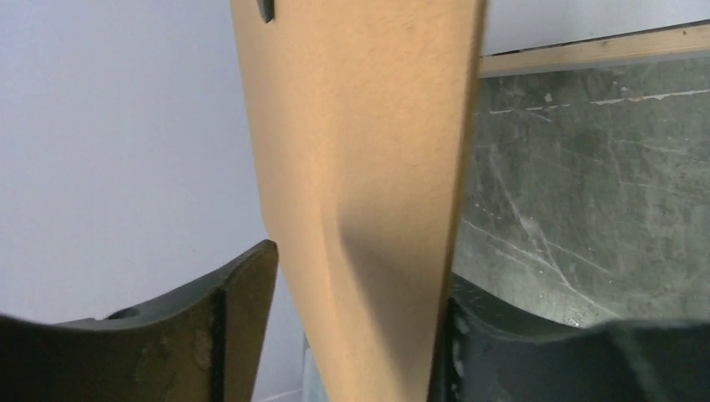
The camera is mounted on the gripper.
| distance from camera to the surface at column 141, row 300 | 0.565 meters |
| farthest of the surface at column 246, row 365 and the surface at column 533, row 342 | The surface at column 246, row 365 |
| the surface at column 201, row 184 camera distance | 0.596 meters |
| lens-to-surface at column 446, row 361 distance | 0.081 meters |
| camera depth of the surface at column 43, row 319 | 0.499 meters |
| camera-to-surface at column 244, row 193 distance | 0.640 meters |
